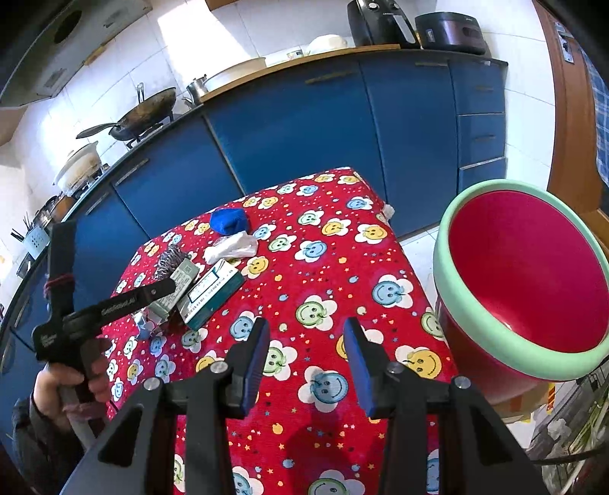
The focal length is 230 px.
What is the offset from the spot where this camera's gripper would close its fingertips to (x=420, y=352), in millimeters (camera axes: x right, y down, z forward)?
(87, 32, 26)

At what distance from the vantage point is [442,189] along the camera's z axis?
0.831 m

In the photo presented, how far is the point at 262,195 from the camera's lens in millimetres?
440

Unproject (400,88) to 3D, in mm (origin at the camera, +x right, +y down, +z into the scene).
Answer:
(301, -557, 539)

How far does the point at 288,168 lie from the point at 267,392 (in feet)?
2.077

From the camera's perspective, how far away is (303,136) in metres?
0.606

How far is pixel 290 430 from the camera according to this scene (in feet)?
0.474

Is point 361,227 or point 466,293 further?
point 361,227

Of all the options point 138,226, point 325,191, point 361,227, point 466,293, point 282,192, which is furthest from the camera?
point 138,226

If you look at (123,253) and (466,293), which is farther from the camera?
(123,253)

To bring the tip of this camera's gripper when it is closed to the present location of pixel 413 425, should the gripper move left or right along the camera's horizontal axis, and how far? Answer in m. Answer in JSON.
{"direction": "right", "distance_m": 0.030}

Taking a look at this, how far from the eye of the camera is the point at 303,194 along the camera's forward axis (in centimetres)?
39.0

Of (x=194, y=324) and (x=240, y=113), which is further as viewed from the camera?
(x=240, y=113)

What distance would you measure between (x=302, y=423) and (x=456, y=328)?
144mm

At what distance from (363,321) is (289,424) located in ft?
0.351

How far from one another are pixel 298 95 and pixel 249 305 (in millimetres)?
579

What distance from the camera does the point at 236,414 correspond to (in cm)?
6.5

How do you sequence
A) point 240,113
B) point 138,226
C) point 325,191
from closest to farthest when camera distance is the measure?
point 325,191 < point 240,113 < point 138,226

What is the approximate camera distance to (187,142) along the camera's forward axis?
536 millimetres

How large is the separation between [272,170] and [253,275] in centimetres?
47.8

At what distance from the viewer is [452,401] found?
0.191ft

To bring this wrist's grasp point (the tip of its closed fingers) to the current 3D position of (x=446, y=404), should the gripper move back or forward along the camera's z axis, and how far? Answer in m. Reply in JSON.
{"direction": "back", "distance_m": 0.068}

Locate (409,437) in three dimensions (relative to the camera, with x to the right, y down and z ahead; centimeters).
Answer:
(2.8, 4.7, 4.5)

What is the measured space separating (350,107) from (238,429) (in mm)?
755

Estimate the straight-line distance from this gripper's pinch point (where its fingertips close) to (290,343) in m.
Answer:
0.081

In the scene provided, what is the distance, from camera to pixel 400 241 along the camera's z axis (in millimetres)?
980

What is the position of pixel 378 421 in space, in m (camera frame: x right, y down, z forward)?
(0.052, 0.111, 0.131)
